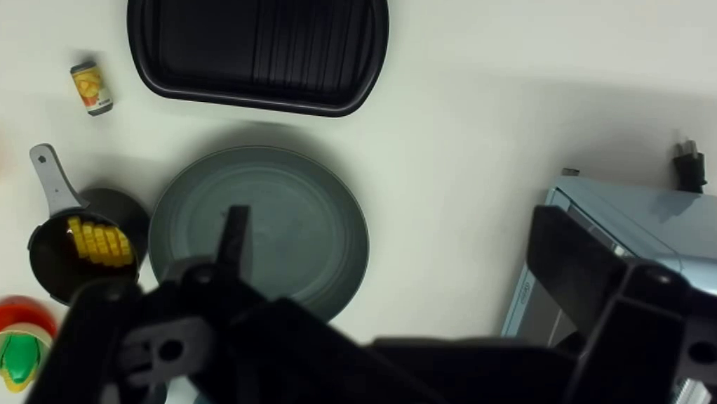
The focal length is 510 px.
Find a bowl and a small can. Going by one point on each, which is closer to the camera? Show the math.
Bowl: at (18, 318), depth: about 64.4 cm
Small can: at (90, 88), depth: about 53.1 cm
Compare the depths: 53.1 < 64.4
Closer: small can
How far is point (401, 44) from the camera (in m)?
0.534
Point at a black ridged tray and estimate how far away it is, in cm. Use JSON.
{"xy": [259, 30], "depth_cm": 52.8}
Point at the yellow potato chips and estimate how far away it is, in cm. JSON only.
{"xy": [102, 243], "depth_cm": 54.5}
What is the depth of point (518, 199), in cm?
59.0
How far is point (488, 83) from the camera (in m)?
0.545
